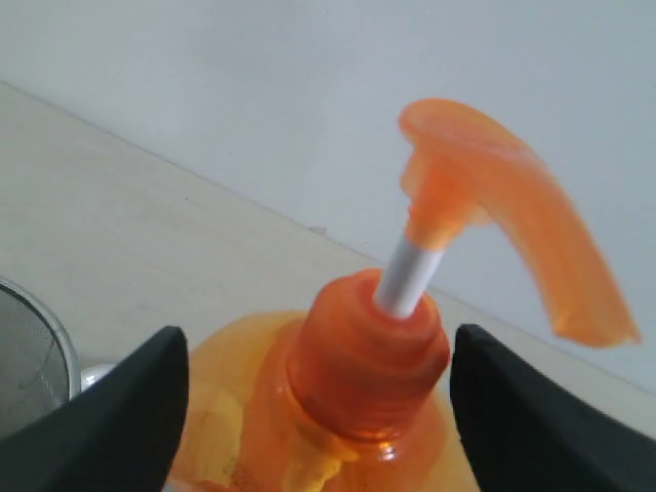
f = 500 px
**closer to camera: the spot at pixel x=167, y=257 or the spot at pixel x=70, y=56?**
the spot at pixel x=167, y=257

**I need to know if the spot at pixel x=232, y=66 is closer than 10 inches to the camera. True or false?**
false

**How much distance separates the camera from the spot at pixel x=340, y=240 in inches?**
23.0 inches

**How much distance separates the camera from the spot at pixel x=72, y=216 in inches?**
19.6 inches

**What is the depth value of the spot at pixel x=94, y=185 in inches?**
21.8 inches

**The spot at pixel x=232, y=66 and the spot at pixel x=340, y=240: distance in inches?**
8.8 inches

